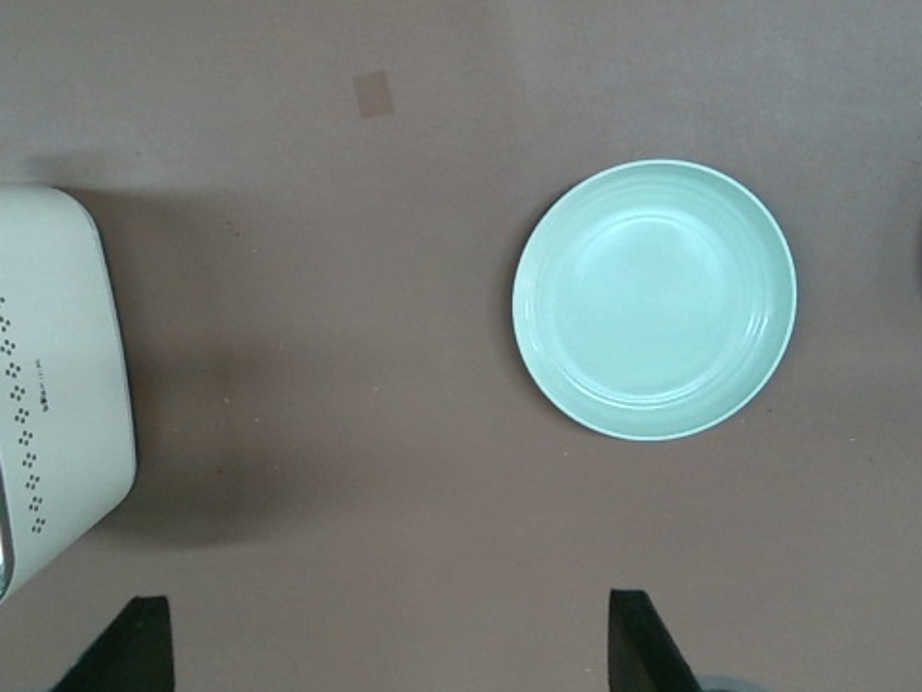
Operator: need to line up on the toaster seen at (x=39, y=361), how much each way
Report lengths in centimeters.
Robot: left by 23.0, up by 2.0
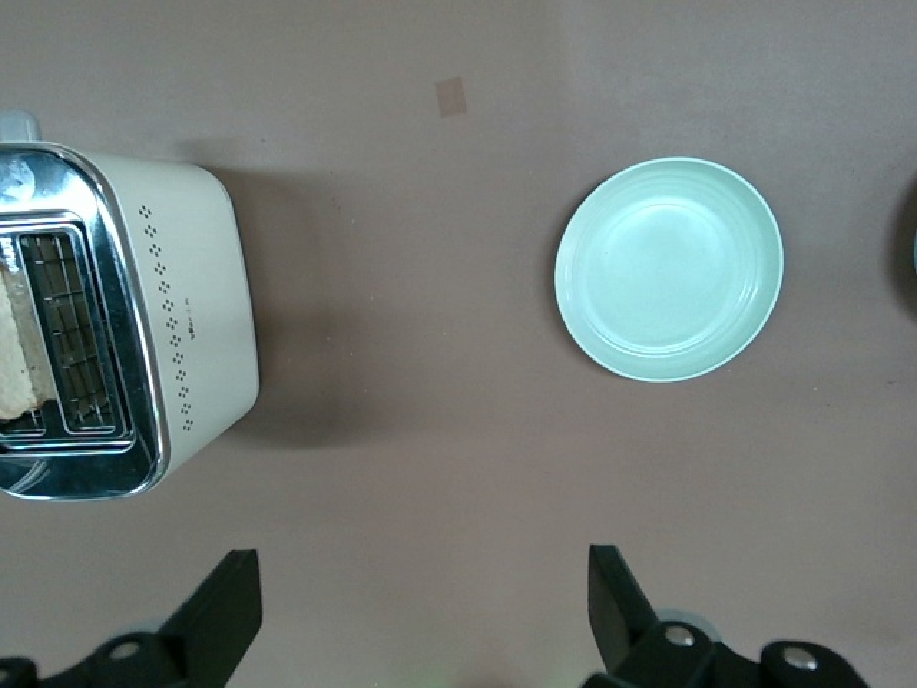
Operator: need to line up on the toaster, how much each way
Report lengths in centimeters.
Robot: left by 20.3, up by 6.6
